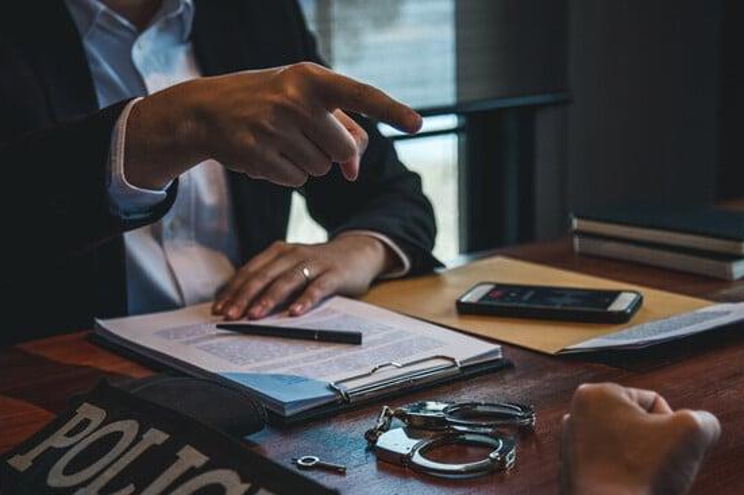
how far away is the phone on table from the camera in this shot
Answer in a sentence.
The camera sees the phone on table at a depth of 1.35 m.
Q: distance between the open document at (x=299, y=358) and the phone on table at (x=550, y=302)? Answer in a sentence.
A string stretched from the open document at (x=299, y=358) to the phone on table at (x=550, y=302) would measure 0.21 m.
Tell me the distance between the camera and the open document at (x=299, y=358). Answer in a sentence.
In this image, the depth of the open document at (x=299, y=358) is roughly 1.24 m.
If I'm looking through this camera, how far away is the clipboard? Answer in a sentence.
Relative to the camera, the clipboard sits at a depth of 1.17 m.
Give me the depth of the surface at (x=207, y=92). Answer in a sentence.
Looking through the camera, the surface at (x=207, y=92) is about 1.21 m away.
